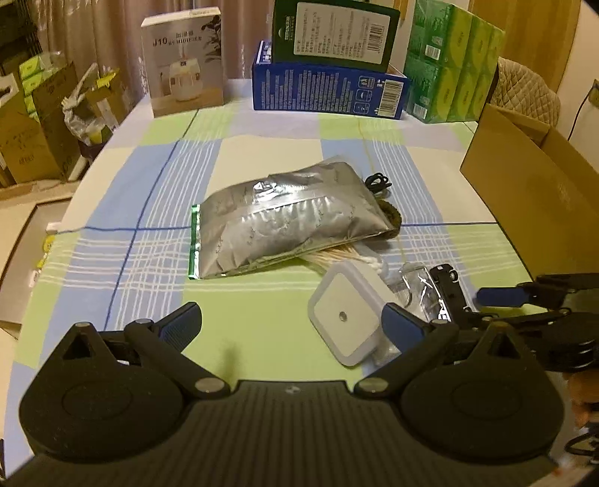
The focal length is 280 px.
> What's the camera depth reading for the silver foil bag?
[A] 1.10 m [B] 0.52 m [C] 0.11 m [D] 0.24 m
D
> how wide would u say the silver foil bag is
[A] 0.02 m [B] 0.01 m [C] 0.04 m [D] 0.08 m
D
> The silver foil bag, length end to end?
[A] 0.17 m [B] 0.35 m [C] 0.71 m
A
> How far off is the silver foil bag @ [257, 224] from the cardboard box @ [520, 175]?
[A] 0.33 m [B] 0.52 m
A
